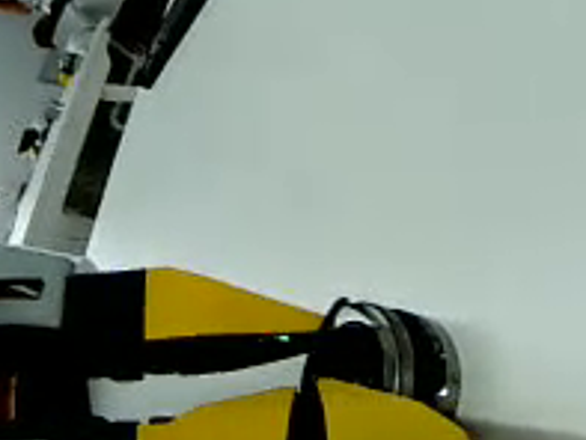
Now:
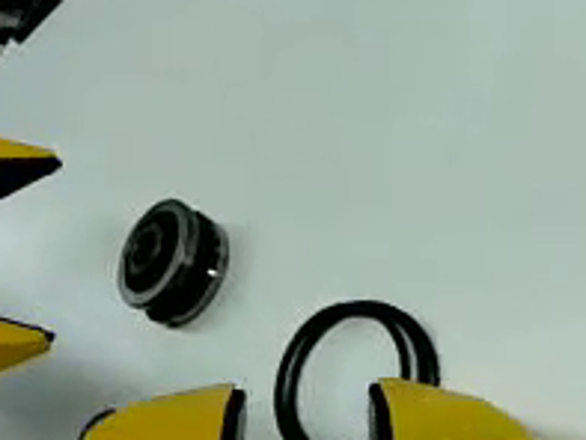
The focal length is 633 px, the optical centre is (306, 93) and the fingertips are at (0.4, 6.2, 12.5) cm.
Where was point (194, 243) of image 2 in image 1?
[410, 357]
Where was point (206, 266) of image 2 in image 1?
[435, 385]
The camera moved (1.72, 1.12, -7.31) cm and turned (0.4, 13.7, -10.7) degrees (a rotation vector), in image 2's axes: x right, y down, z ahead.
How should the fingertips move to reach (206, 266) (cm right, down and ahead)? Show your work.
Same point in image 1: (435, 385)
Lens distortion: too large to triangulate
Depth: about 20.4 cm
Right of the camera: about -3.3 cm
Down from the camera: about 5.8 cm
Offset = (right, down, depth) - fingertips = (-3.3, 5.8, 20.4) - (0.4, 6.2, 12.5) = (-3.7, -0.4, 7.9) cm
Between the fingers? no
